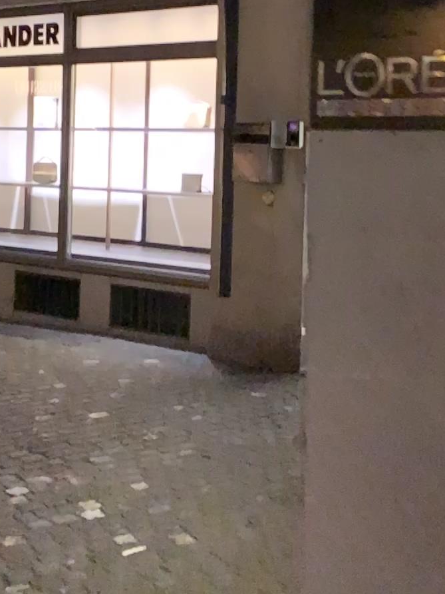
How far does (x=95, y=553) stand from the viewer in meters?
3.71

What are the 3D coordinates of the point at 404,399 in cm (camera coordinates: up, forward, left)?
(-14, 147, -25)

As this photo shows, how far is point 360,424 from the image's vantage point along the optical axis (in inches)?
59.6

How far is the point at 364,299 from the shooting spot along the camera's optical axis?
1.49m

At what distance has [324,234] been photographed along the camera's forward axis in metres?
1.51

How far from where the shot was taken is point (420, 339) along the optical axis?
1.45m

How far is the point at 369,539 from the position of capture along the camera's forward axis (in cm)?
152

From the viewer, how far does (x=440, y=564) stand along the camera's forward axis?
1461 millimetres

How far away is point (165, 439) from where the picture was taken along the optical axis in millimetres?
5117

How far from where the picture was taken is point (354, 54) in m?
1.45
